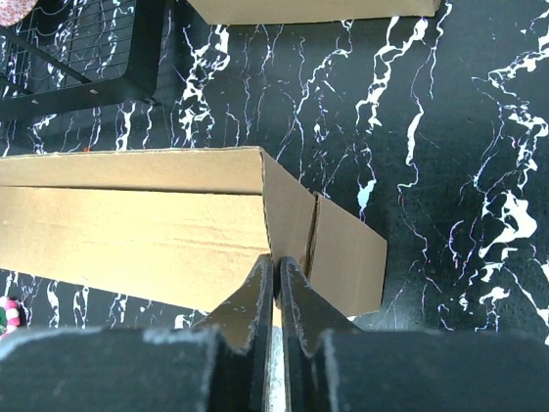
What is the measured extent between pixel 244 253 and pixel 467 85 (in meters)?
0.269

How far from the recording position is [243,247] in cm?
18.6

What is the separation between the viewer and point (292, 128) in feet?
1.312

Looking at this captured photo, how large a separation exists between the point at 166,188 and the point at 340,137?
0.693 ft

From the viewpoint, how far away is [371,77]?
371 mm

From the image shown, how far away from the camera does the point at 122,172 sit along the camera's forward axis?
0.649ft

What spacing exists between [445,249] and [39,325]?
0.522 metres

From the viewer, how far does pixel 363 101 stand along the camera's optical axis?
37.2 centimetres

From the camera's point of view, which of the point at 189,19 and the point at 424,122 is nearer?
the point at 424,122

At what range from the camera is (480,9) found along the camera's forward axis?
33.8 cm

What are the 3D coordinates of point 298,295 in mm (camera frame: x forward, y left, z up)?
(101, -6, -24)

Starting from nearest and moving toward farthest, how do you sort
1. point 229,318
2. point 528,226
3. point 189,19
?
point 229,318 < point 528,226 < point 189,19

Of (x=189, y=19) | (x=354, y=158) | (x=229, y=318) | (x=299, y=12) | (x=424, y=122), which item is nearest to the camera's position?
(x=229, y=318)

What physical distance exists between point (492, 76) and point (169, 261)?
306mm

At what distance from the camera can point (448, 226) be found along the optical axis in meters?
0.324

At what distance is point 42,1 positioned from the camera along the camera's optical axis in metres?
0.612

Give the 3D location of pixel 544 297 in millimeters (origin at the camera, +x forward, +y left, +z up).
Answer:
(288, -208, -71)

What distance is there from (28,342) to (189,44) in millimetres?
496

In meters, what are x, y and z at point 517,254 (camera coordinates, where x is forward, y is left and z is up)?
(0.299, -0.194, -0.039)

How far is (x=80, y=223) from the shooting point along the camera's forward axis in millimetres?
243

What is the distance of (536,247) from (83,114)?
55.6cm

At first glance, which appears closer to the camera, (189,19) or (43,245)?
(43,245)

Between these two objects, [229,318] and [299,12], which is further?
[299,12]
